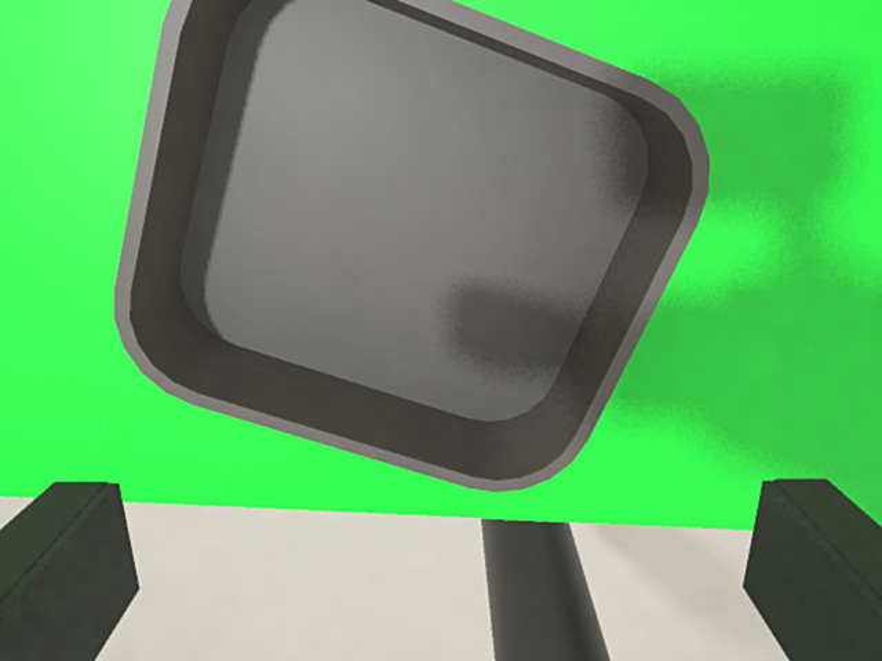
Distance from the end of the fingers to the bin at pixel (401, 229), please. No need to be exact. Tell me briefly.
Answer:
The bin lies roughly 8 inches from the fingertips.
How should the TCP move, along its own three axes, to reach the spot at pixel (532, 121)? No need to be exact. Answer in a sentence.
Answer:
To touch the spot at pixel (532, 121), the robot must shift its gripper 1 inch to the right, 2 inches up and 8 inches forward.
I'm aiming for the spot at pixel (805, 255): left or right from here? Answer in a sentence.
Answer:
To grasp the spot at pixel (805, 255), the jaws have to slide right.
